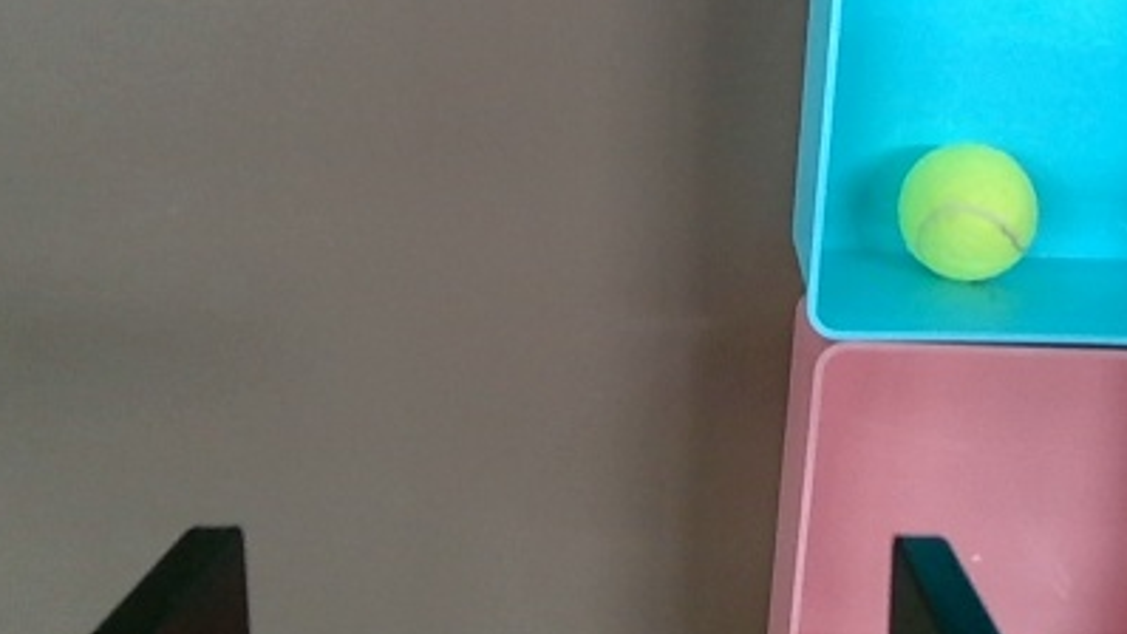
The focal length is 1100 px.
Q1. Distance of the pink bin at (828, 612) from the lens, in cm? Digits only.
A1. 61.2

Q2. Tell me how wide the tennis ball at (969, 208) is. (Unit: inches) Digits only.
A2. 2.5

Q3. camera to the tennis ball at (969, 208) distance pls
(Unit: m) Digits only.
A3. 0.507

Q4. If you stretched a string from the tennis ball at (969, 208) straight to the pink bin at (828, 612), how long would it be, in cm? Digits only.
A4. 25.9

